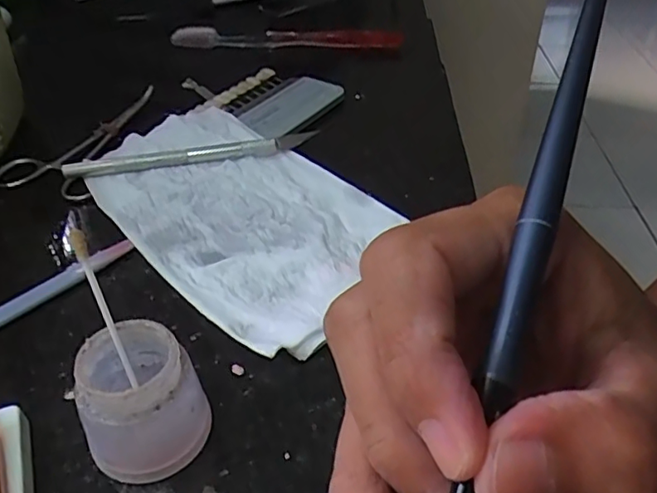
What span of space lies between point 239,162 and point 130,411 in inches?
6.96

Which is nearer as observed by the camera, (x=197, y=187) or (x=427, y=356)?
(x=427, y=356)

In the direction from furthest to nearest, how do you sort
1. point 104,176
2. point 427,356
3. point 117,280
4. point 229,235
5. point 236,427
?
1. point 104,176
2. point 229,235
3. point 117,280
4. point 236,427
5. point 427,356

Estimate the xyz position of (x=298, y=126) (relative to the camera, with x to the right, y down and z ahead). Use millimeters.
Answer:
(-19, -74, 352)

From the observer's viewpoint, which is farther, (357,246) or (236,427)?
(357,246)

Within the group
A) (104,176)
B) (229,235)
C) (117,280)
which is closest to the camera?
(117,280)

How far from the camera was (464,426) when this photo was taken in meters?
0.10

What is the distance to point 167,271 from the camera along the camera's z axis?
256 mm

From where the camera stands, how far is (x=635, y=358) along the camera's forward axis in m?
0.12

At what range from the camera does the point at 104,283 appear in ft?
0.83

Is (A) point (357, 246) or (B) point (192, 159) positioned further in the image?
(B) point (192, 159)

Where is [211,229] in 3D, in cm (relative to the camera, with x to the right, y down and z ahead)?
(-5.8, -0.8, 28.0)

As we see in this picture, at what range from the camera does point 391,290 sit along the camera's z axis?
0.372 feet

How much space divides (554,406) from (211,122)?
282 mm

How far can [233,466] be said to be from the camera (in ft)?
0.61

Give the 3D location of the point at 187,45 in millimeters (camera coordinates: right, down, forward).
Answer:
(-117, -167, 472)

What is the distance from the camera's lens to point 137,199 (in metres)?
0.29

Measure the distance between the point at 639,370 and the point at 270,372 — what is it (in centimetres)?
13.1

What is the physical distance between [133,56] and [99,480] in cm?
60.0

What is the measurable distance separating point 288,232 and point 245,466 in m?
0.12

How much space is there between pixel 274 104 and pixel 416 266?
0.931 feet

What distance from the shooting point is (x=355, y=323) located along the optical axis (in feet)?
0.41

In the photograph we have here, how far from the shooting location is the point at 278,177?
0.31 metres
